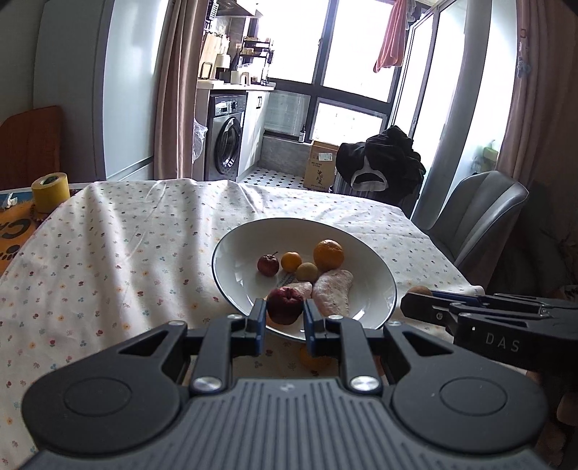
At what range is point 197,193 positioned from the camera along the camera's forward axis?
1.468 feet

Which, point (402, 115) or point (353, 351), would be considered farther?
point (402, 115)

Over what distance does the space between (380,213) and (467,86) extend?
1.004 m

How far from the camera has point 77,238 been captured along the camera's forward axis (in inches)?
11.80

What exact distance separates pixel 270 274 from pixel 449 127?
4.106 feet

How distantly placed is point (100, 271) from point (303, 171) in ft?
8.665

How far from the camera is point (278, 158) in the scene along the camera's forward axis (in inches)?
110.46

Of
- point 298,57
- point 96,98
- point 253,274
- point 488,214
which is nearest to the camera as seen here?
point 253,274

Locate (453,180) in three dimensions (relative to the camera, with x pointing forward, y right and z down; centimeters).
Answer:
(112.9, 83.6, -30.3)

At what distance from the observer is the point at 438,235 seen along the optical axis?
1.193 meters

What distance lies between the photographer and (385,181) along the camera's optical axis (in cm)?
117.6

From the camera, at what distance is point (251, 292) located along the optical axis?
28.4 cm

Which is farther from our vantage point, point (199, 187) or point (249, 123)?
point (249, 123)

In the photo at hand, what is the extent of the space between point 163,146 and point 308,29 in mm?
2191

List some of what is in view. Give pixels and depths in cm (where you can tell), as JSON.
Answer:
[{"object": "small red apple", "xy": [268, 265], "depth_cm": 30.8}, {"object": "white plate", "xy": [235, 253], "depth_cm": 30.8}, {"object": "grey chair", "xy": [481, 217]}, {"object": "tangerine", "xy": [314, 360]}, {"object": "brown kiwi", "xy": [419, 290]}, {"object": "dark red apple", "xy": [284, 306], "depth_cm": 14.0}]

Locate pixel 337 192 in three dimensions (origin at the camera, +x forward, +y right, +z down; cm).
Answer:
(134.4, 26.6, -24.7)

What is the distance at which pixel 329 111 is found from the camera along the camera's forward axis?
102.31 inches

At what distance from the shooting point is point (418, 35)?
1648 mm
